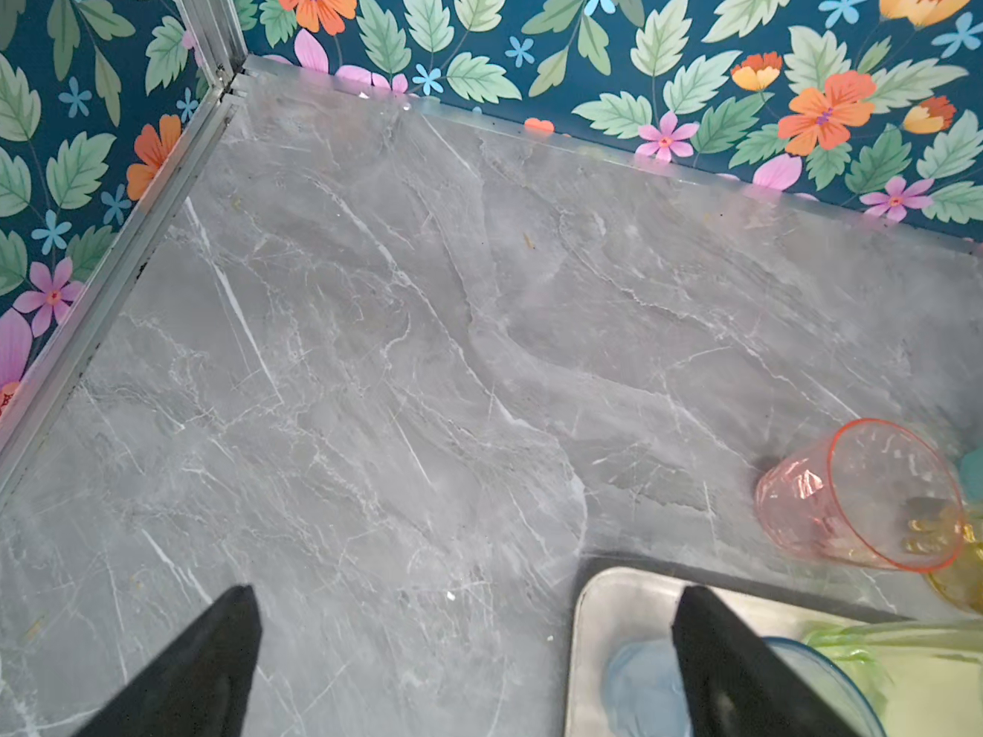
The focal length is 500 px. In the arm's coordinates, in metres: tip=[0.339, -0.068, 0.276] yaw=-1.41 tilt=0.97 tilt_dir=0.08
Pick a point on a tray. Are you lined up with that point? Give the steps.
Tray: pixel (627, 599)
Going straight down, the gripper lands at: (418, 625)
Error right in the image ≈ 0.141 m
Error up in the image ≈ 0.013 m
Image right, in the arm's axes = (cos(yaw), sin(yaw)) = (cos(-1.41), sin(-1.41)) = (0.160, -0.987)
Image up, in the arm's axes = (-sin(yaw), cos(yaw)) = (0.987, 0.160)
Move = error right · image right + error up · image up = 0.141 · (0.160, -0.987) + 0.013 · (0.987, 0.160) = (0.035, -0.137) m
Goal = tip + move = (0.339, -0.068) + (0.035, -0.137) = (0.374, -0.205) m
Length of the move = √(0.035² + (-0.137)²) = 0.141 m
Lined up (within 0.02 m)? 0.141 ≥ 0.02, so no
